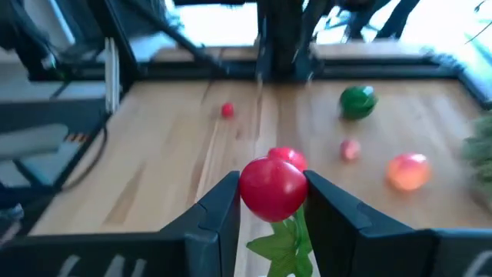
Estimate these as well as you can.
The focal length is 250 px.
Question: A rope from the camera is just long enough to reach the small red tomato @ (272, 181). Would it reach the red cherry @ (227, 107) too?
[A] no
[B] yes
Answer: [A]

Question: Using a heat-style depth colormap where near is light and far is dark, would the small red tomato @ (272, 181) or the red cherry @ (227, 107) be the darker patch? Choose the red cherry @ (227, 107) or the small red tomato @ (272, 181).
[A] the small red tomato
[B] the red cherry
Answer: [B]

